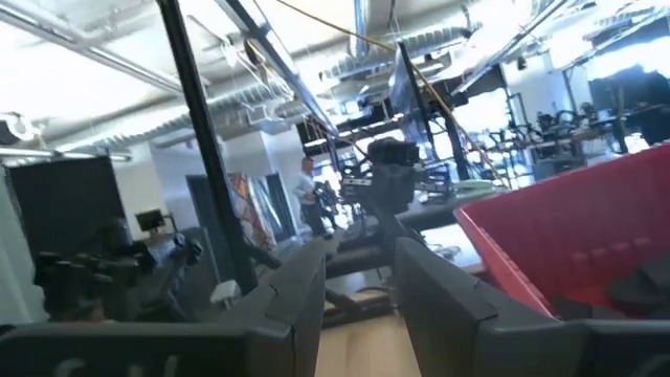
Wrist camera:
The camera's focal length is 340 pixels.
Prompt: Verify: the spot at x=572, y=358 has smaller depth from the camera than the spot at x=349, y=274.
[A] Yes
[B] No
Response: [A] Yes

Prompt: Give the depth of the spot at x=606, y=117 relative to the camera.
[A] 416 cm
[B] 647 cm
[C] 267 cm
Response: [A] 416 cm

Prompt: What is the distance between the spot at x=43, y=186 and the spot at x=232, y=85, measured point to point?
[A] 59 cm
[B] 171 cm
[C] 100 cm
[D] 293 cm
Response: [D] 293 cm

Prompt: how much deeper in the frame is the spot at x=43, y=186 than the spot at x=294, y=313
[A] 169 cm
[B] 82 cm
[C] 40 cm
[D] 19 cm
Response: [A] 169 cm

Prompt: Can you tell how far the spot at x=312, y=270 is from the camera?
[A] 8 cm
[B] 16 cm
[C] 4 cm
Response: [A] 8 cm

